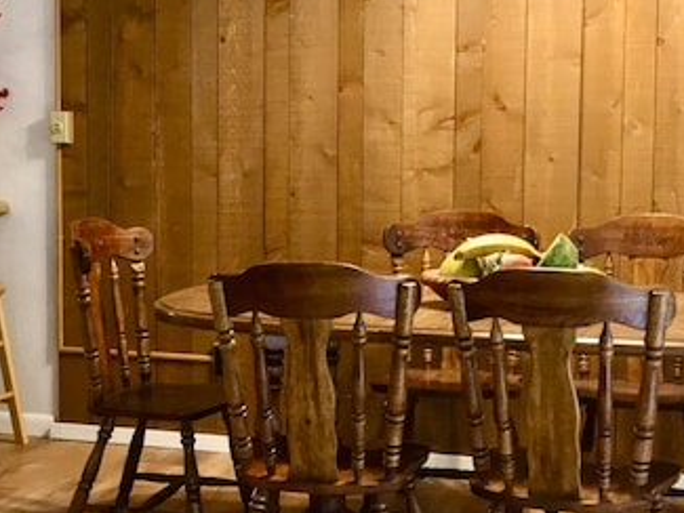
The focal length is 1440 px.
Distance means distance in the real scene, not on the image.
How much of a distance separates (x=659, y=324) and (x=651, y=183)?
178 cm

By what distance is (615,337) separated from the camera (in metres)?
3.07

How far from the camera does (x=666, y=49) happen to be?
4366mm

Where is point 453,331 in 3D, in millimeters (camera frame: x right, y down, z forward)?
(232, 156, 3017)

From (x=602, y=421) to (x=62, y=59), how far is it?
2793 millimetres

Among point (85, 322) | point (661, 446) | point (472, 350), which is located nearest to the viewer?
point (472, 350)

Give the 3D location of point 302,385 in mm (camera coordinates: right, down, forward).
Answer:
(-81, 261, 2893)

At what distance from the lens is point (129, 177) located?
4.89 meters

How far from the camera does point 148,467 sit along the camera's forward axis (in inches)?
182

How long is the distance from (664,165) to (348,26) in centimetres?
108

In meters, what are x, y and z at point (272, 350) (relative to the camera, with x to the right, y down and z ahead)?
(-0.16, 0.22, 3.33)

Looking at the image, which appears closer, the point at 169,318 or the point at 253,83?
the point at 169,318

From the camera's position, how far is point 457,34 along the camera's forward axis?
4.53 m

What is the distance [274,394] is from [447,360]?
0.61 metres

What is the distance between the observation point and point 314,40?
466cm

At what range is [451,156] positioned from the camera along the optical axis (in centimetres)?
457

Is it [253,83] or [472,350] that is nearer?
[472,350]

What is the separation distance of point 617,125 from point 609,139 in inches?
2.0

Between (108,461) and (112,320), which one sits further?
(108,461)

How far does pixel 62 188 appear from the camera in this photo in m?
4.97

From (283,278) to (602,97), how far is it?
75.4 inches

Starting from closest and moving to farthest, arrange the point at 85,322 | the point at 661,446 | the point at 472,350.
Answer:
the point at 472,350 < the point at 85,322 < the point at 661,446

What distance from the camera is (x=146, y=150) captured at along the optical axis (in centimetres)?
486
